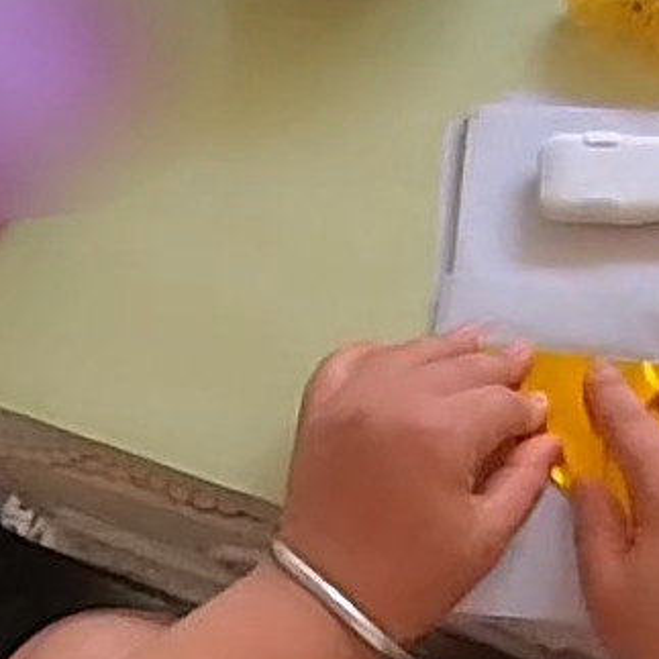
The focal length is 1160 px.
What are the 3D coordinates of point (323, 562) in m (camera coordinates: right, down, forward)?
(-0.001, 0.081, 0.423)

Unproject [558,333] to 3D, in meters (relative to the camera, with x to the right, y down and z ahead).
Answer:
(0.100, 0.002, 0.505)

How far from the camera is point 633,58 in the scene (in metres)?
0.571

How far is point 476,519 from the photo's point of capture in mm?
433

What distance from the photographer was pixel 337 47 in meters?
0.605

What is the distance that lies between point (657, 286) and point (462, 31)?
0.199 meters

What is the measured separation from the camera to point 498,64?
62.0cm

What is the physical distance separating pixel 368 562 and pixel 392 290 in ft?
0.607

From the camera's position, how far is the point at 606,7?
22.54 inches

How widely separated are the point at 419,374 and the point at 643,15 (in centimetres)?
24.4

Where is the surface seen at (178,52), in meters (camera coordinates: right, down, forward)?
(-0.075, -0.139, 0.579)

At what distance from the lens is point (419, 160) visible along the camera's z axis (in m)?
0.597

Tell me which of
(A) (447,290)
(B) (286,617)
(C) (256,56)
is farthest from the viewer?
(C) (256,56)

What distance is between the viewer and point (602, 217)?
20.50 inches

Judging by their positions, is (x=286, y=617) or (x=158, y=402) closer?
(x=286, y=617)

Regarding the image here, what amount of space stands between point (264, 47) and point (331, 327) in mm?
149

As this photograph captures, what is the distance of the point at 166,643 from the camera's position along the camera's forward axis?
0.427 meters

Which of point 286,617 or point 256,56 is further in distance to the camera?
point 256,56

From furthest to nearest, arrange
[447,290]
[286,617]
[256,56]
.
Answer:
[256,56]
[447,290]
[286,617]

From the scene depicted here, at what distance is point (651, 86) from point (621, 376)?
0.173 metres

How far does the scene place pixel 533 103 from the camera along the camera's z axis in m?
0.554

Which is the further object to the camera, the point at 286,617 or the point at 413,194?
the point at 413,194

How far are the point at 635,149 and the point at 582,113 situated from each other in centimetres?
3.2
